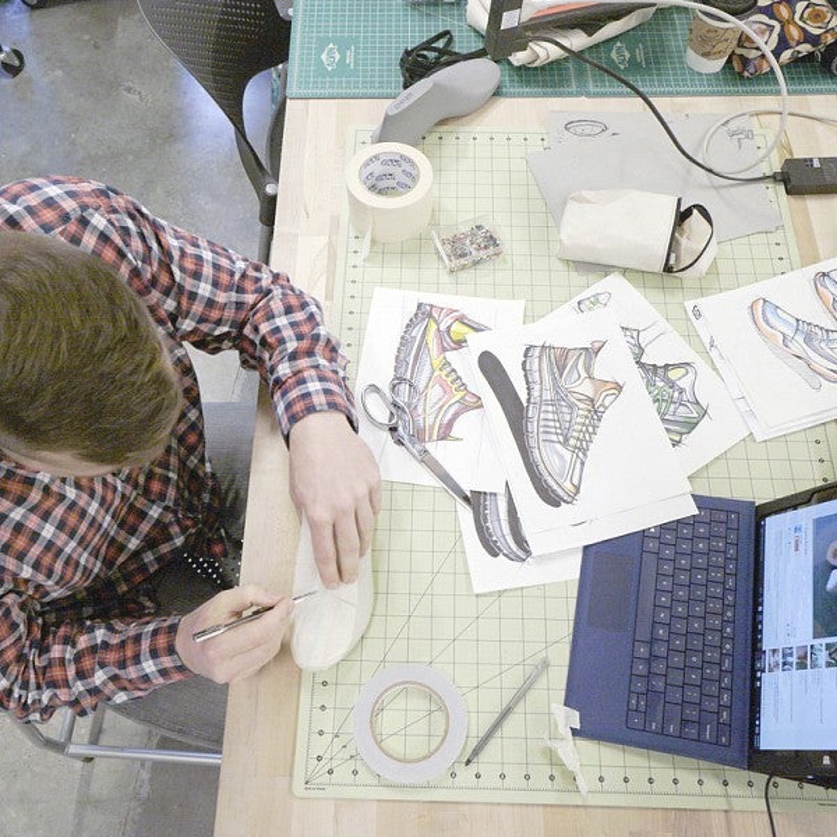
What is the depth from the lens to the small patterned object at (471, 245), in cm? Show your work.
Opposite edges: (438, 254), (498, 236)
Real span across the line of sight ≈ 8.6 cm
Apparent span = sqrt((498 - 438)^2 + (254 - 236)^2) = 63 px
Focal length ≈ 760 px
Depth = focal length * real span / apparent span = 760 * 8.6 / 63 = 103.7 cm
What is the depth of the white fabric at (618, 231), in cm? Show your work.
Opposite edges: (559, 231), (674, 231)
Real span across the line of sight ≈ 15.1 cm
Apparent span = 674 - 559 = 115 px
Depth = focal length * real span / apparent span = 760 * 15.1 / 115 = 99.8 cm
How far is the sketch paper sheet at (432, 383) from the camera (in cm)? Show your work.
Opposite edges: (436, 293), (436, 486)
Real span across the line of sight ≈ 24.4 cm
Apparent span = 486 - 293 = 193 px
Depth = focal length * real span / apparent span = 760 * 24.4 / 193 = 96.1 cm
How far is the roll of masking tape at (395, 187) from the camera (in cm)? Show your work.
Opposite edges: (390, 142), (390, 243)
Real span across the line of sight ≈ 13.6 cm
Apparent span = 243 - 142 = 101 px
Depth = focal length * real span / apparent span = 760 * 13.6 / 101 = 102.3 cm
